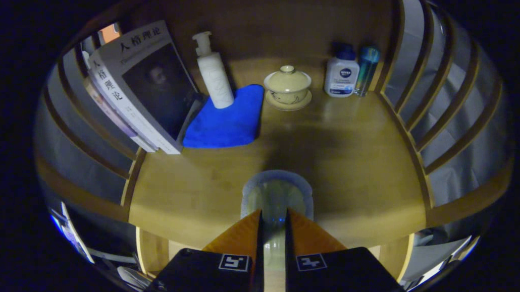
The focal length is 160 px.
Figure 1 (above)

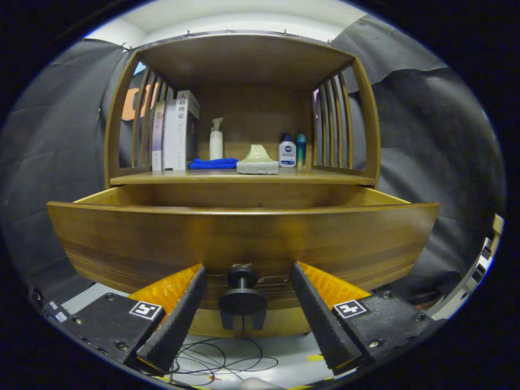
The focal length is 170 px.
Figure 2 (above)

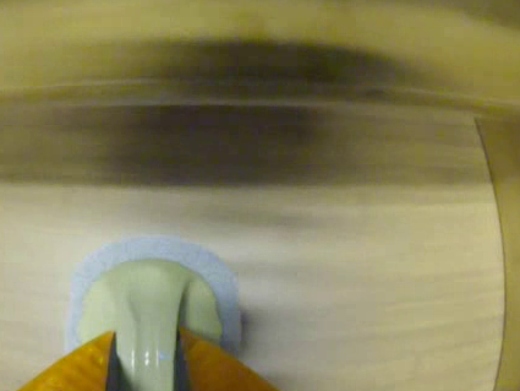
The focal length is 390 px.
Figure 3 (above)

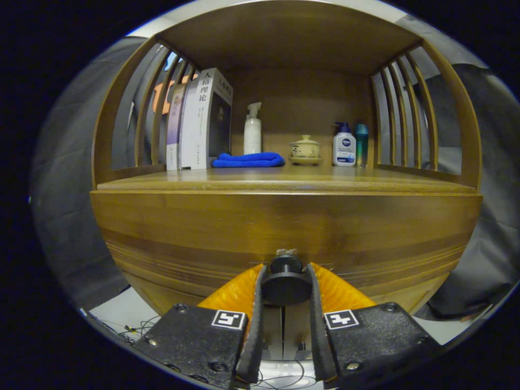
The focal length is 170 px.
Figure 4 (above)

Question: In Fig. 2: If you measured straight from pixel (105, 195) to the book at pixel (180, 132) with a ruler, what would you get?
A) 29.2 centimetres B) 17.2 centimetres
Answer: A

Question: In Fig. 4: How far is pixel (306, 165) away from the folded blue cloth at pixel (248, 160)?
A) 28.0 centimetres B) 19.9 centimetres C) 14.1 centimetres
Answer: C

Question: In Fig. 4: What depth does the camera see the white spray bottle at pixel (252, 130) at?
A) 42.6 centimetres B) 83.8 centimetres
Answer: A

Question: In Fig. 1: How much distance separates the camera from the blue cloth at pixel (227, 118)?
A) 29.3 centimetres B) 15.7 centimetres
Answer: A

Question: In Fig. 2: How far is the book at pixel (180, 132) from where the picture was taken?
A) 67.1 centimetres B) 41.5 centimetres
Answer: B

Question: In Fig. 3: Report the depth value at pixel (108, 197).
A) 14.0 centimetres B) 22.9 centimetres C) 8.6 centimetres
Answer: B

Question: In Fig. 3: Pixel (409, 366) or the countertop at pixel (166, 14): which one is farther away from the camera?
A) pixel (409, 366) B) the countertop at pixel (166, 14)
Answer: A

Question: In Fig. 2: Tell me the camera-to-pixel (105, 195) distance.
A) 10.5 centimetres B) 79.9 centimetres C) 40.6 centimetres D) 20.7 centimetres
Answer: D

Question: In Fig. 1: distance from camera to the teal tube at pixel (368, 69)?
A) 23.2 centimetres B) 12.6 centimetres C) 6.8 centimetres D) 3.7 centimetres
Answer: A

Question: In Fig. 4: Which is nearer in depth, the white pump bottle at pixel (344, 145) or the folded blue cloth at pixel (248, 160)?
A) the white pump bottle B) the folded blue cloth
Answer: B

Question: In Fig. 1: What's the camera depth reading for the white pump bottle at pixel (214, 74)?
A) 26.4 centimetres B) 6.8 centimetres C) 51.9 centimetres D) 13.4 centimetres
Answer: A

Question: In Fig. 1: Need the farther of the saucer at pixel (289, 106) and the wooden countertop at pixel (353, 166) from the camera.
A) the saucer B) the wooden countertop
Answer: A

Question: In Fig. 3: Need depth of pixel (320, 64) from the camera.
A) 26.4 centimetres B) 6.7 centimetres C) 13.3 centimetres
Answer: C

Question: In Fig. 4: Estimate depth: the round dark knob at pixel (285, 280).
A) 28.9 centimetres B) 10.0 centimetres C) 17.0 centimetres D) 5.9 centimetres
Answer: B

